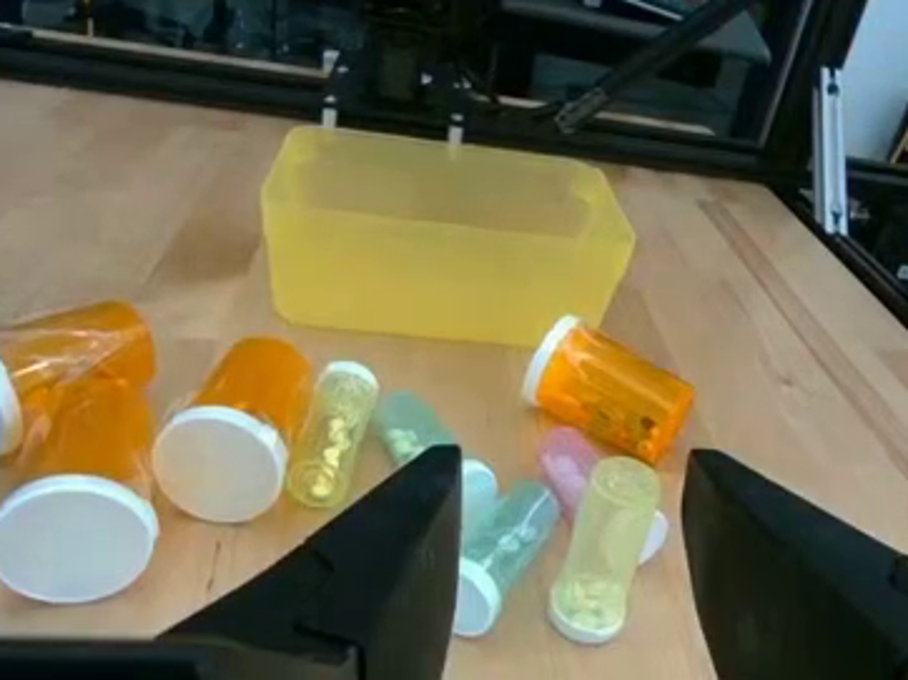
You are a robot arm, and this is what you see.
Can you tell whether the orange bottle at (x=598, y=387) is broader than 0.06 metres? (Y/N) N
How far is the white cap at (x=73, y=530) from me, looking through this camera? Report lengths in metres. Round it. 0.24 metres
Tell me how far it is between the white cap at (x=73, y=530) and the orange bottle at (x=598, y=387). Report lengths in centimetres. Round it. 21 centimetres
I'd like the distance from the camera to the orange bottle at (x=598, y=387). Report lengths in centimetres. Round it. 36 centimetres
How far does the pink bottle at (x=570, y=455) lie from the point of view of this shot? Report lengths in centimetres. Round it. 35 centimetres
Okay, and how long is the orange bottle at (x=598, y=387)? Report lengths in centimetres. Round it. 7 centimetres
